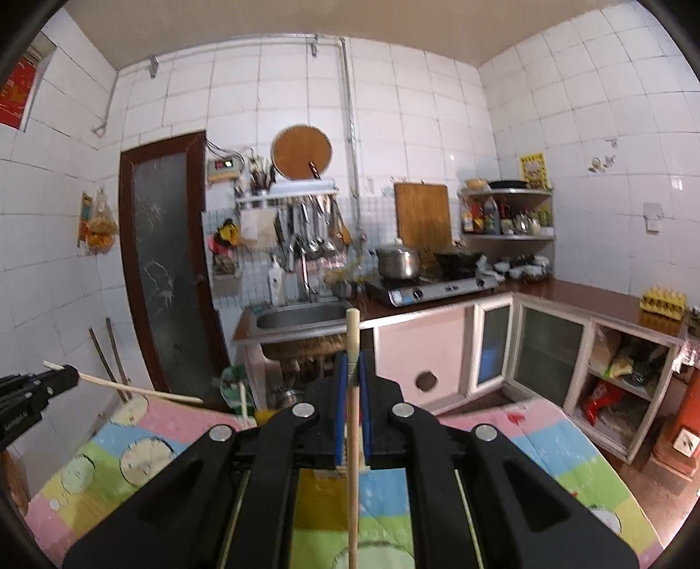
How far back from the lens is pixel (331, 189)? Reply in plain English.
I'd say 1.52m.

distance camera pixel (428, 331)
Reply in plain English.
Close to 1.31m.

Give the 3D distance separating pixel (228, 272) and pixel (331, 189). Reply in plain English.
Best guess: 0.76m.

From this vantage point, how far off is pixel (136, 325)? Reply in plain English.
Roughly 1.35m.

Which of pixel (228, 272) or pixel (505, 216) is the shorter distance from the camera? Reply in plain English.
Pretty sure it's pixel (228, 272).

Is pixel (305, 294) less than 3m away from where the picture was taken?
yes

